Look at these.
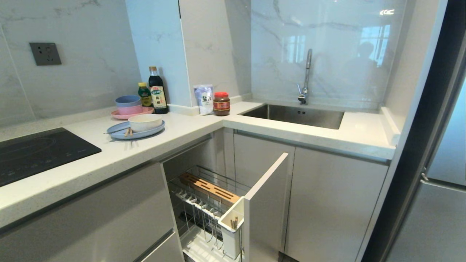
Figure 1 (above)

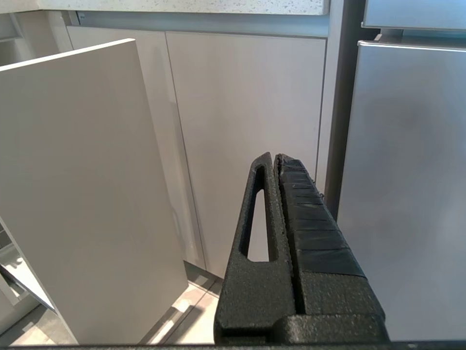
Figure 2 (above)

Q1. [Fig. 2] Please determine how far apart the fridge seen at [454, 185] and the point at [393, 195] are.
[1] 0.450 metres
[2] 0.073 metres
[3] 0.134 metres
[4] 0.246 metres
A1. [2] 0.073 metres

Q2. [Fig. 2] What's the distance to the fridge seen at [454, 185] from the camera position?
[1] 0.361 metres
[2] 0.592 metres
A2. [1] 0.361 metres

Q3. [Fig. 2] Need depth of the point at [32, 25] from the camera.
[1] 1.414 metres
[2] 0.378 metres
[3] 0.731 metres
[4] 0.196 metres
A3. [3] 0.731 metres

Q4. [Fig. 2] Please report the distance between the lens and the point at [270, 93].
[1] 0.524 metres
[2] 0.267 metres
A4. [1] 0.524 metres

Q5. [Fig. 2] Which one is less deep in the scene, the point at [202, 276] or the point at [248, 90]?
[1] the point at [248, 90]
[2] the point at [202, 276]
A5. [1] the point at [248, 90]

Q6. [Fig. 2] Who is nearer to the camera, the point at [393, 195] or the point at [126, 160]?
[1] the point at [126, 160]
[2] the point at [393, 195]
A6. [2] the point at [393, 195]

